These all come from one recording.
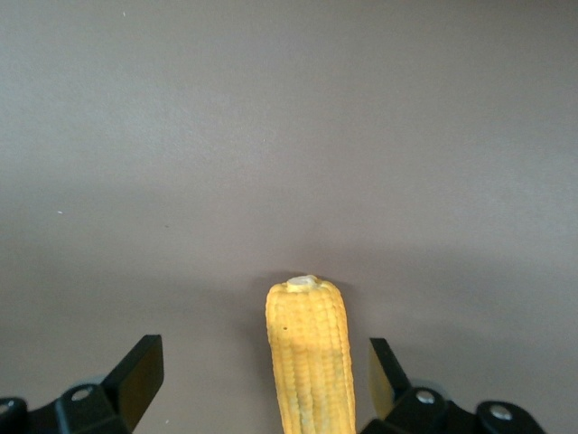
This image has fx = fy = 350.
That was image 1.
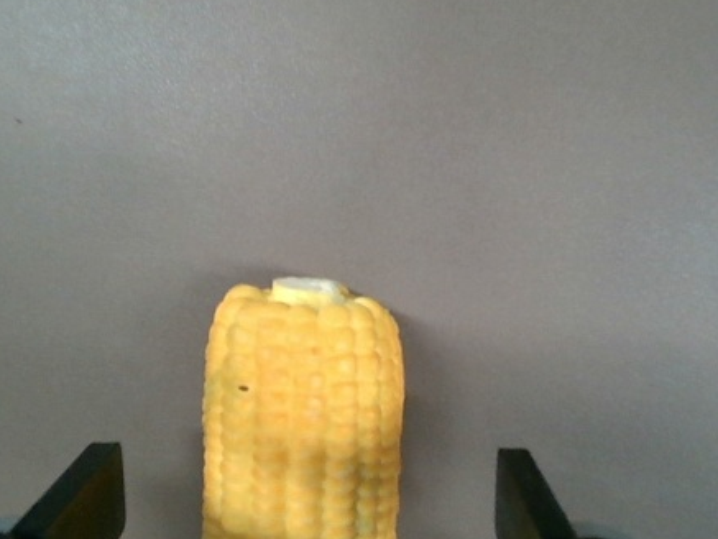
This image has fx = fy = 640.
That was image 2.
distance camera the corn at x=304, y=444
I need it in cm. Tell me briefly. 14.2 centimeters or so.
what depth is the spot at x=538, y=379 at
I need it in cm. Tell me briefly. The spot at x=538, y=379 sits about 18.3 centimeters away.
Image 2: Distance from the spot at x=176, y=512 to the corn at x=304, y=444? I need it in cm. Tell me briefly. ~7.3 centimeters
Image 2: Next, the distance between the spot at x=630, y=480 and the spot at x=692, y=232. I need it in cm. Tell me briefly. Looks like 7.3 centimeters.
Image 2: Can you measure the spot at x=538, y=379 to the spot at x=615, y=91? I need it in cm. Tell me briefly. About 8.4 centimeters apart.
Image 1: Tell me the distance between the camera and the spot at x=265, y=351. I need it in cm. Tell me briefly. Depth: 24.6 centimeters.
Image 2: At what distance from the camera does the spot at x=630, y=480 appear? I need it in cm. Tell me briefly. Approximately 18.5 centimeters.
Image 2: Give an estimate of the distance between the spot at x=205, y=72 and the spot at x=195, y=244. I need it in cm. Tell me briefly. Close to 5.0 centimeters.
